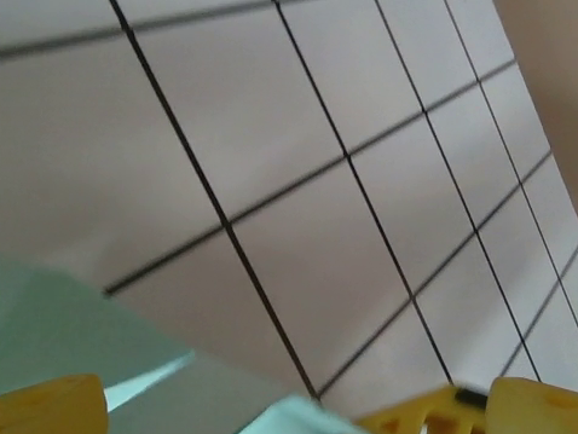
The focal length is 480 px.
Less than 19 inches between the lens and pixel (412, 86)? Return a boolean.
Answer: True
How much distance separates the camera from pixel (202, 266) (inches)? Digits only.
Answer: 8.6
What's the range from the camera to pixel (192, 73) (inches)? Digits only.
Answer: 9.3
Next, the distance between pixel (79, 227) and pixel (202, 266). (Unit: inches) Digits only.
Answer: 2.2
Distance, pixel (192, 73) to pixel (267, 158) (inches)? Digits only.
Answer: 2.2
